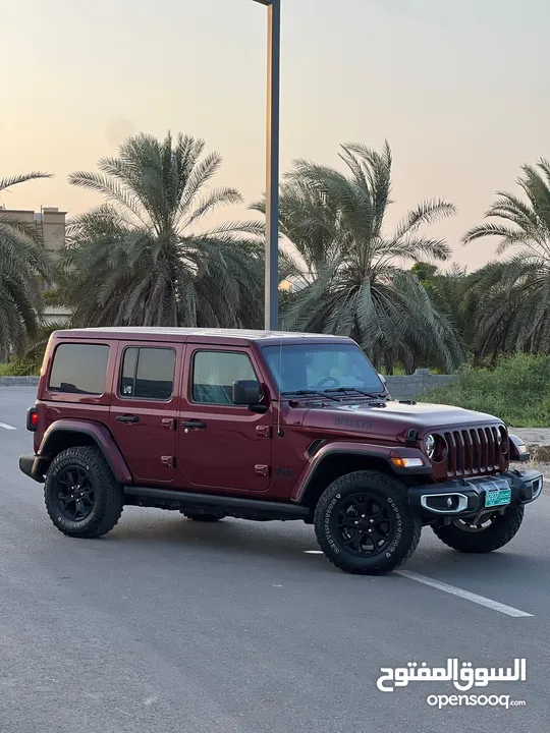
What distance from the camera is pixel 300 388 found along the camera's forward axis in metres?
9.54

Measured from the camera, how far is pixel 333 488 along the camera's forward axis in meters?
8.79

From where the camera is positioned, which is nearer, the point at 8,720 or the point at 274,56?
the point at 8,720

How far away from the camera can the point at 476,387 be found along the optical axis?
25656mm

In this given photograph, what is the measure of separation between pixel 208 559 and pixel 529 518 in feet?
12.4

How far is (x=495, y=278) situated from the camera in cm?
3575

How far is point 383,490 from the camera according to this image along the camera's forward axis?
8.62m

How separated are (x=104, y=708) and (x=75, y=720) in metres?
0.21

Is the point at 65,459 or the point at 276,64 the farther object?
the point at 276,64

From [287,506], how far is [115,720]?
12.5ft

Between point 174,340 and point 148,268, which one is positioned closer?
point 174,340

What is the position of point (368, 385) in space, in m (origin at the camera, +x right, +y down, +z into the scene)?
(0.79, 0.16, 10.06)

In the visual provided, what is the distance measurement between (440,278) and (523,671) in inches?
1389

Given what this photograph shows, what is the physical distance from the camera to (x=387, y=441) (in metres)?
8.66

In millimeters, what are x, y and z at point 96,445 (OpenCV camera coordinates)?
(-1552, 685, 10352)

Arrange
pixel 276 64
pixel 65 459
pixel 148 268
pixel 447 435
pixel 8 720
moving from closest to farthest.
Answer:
pixel 8 720, pixel 447 435, pixel 65 459, pixel 276 64, pixel 148 268

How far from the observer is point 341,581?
8.59 meters

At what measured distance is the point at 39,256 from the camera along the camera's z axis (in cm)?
3556

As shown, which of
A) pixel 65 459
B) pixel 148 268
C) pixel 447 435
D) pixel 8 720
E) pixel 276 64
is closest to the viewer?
pixel 8 720

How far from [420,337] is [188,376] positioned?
2317 centimetres

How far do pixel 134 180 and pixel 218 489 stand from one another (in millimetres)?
26721

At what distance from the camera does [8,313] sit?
3606 cm

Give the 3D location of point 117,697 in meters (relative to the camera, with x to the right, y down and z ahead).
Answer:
(-0.76, 1.61, 5.79)
